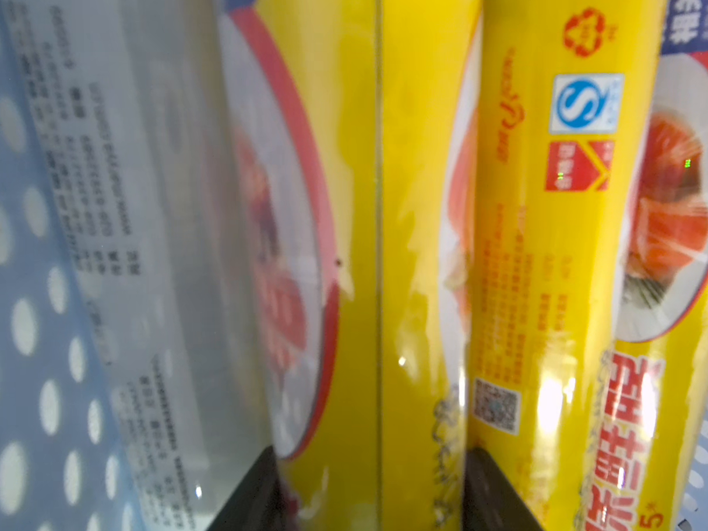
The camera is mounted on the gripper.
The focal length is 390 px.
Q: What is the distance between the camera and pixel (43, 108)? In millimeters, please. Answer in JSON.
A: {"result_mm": 72}
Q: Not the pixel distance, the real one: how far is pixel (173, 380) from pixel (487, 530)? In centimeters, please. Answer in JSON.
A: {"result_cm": 6.8}
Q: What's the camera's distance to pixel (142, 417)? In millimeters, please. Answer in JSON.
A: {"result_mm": 91}
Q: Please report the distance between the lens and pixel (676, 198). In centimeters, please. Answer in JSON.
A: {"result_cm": 8.9}
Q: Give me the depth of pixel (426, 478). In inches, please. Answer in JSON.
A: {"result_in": 2.8}
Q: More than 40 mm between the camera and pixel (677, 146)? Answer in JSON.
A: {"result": true}
